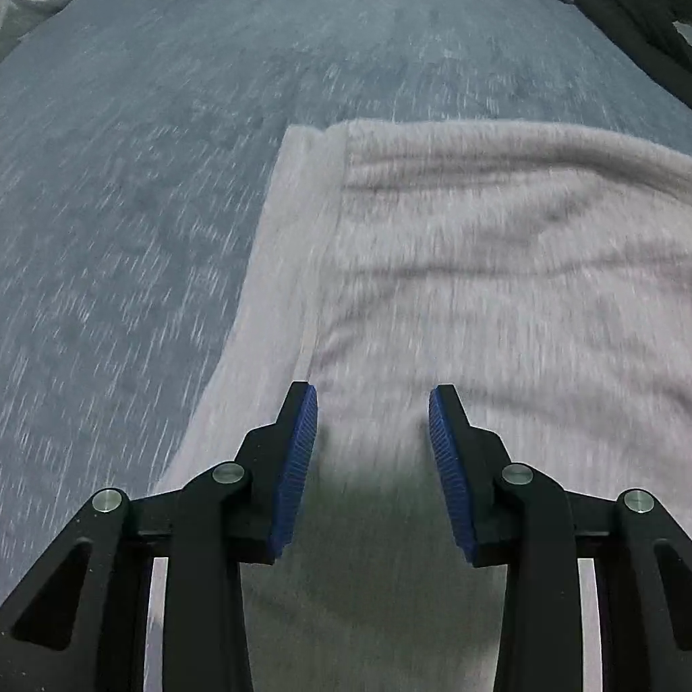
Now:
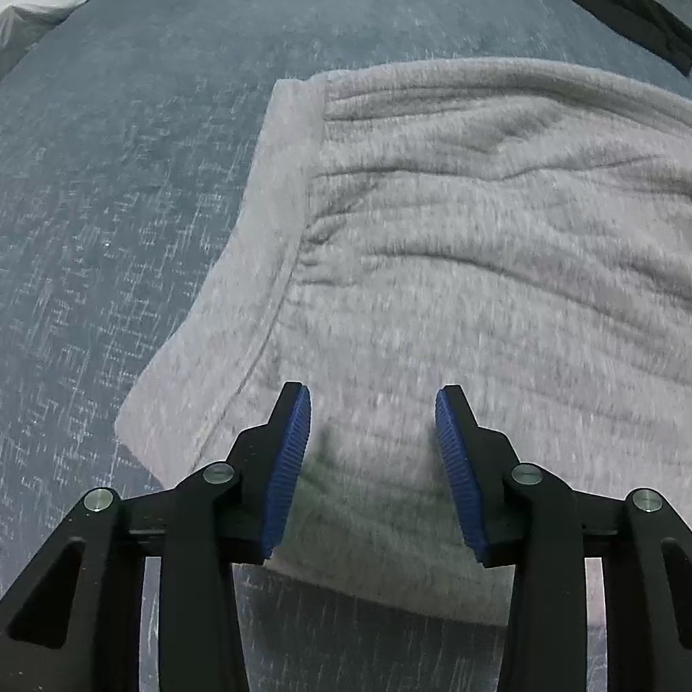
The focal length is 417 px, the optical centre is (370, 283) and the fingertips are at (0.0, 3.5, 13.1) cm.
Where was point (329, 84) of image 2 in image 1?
[350, 143]
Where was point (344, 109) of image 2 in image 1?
[367, 178]
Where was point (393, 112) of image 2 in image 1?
[423, 185]
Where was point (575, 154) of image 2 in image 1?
[619, 247]
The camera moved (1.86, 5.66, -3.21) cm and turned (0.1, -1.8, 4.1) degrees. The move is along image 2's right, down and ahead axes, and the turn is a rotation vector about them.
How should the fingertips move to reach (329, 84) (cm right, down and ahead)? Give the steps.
In image 1: (350, 143)
Lens distortion: too large to triangulate
Estimated depth ≈ 26.6 cm
Right of the camera ≈ -2.9 cm
Down from the camera ≈ -13.9 cm
From the fingertips = (right, down, depth) - fingertips = (-2.9, -13.9, 26.6) - (0.0, 3.5, 13.1) = (-2.9, -17.4, 13.5) cm
Between the fingers? no
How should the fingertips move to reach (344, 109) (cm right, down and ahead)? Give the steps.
In image 1: (367, 178)
Lens distortion: too large to triangulate
Estimated depth ≈ 25.9 cm
Right of the camera ≈ -1.7 cm
Down from the camera ≈ -11.5 cm
From the fingertips = (right, down, depth) - fingertips = (-1.7, -11.5, 25.9) - (0.0, 3.5, 13.1) = (-1.7, -15.0, 12.8) cm
Between the fingers? no
